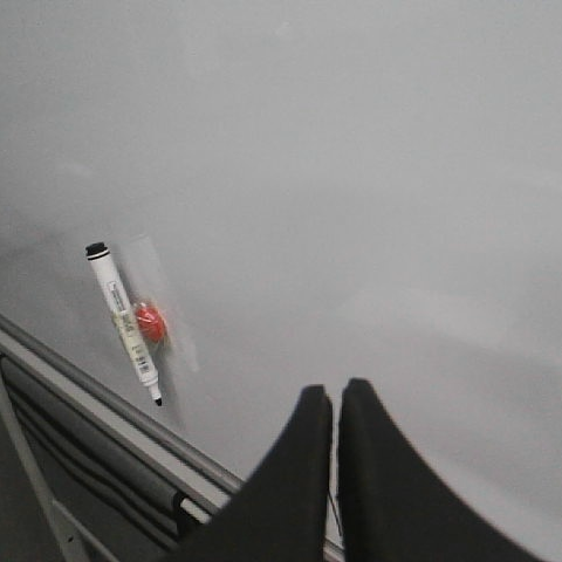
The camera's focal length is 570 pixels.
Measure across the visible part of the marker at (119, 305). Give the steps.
Actual span ~ 13.7 cm
Edges: (93, 243), (161, 404)
Span in pixels = sqrt((161 - 93)**2 + (404 - 243)**2) = 175 px
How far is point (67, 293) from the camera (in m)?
0.534
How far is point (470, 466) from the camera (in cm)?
29.4
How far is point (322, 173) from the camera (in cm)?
27.0
